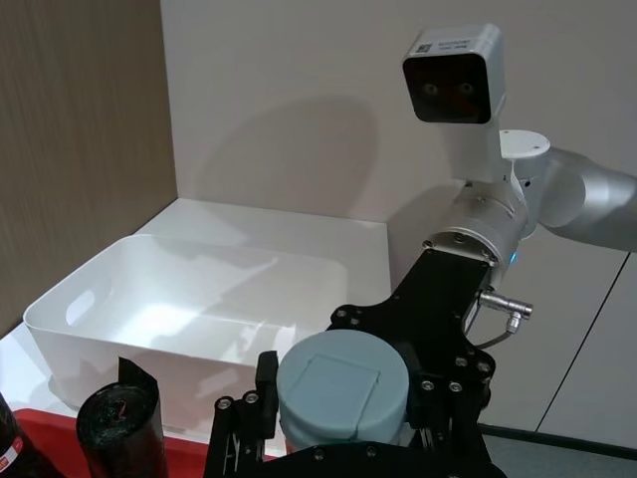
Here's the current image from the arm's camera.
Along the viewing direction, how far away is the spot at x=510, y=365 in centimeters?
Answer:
103
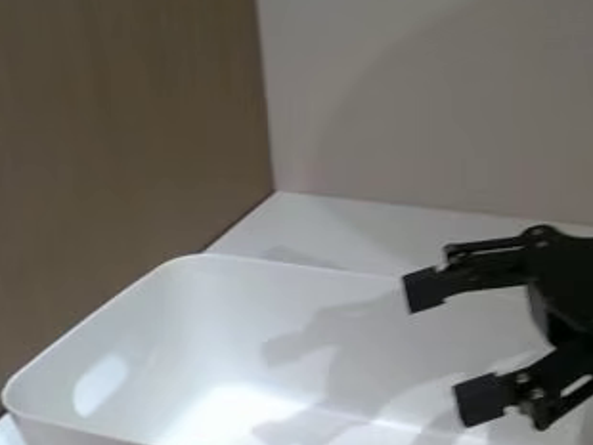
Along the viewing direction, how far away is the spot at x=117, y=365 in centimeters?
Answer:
50
